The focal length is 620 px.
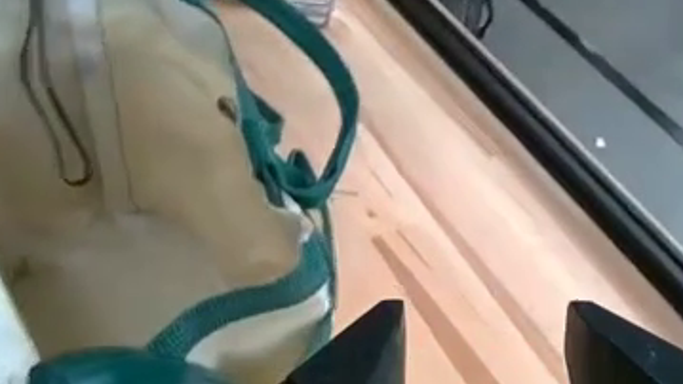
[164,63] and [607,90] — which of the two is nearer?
[164,63]

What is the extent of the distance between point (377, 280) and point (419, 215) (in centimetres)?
5.6

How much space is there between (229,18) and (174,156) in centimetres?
22.9

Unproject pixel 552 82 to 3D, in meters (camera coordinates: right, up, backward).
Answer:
(0.686, 0.356, -1.932)

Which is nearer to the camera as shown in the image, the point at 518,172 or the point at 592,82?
the point at 518,172

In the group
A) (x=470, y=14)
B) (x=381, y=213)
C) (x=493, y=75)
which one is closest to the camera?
(x=381, y=213)

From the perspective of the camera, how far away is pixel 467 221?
378 mm

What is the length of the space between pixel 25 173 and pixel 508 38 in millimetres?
1986

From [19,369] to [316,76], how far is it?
338 millimetres

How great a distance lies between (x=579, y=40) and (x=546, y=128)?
1899mm

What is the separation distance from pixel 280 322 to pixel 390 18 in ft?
1.286

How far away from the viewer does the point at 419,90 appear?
46.2 cm

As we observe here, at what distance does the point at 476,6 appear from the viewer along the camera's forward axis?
72.71 inches

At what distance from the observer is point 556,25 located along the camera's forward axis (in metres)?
2.164

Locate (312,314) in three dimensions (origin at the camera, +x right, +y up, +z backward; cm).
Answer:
(-0.8, -3.7, -19.0)

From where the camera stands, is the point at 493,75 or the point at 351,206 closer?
the point at 351,206

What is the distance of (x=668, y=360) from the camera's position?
72mm

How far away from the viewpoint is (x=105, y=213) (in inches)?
13.79

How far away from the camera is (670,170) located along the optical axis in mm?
1686

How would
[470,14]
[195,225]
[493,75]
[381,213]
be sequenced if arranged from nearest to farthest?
1. [195,225]
2. [381,213]
3. [493,75]
4. [470,14]

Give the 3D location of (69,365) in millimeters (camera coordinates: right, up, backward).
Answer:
(-52, -34, -128)

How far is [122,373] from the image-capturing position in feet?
0.438

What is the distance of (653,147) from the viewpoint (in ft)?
5.756
